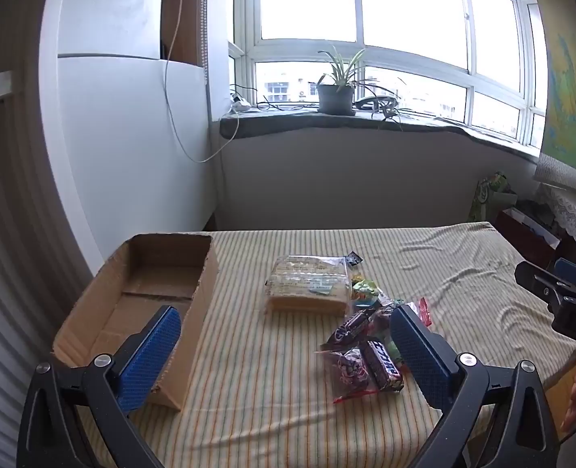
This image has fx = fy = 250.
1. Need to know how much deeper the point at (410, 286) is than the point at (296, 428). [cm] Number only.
17.0
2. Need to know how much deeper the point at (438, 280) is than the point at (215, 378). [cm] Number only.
12.4
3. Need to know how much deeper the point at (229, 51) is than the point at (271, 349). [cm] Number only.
72.3
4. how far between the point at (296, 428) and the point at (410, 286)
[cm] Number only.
27.2
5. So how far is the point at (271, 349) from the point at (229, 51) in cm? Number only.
131.5
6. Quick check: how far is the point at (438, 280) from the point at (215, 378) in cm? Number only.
36.4
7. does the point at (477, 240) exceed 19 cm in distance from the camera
yes
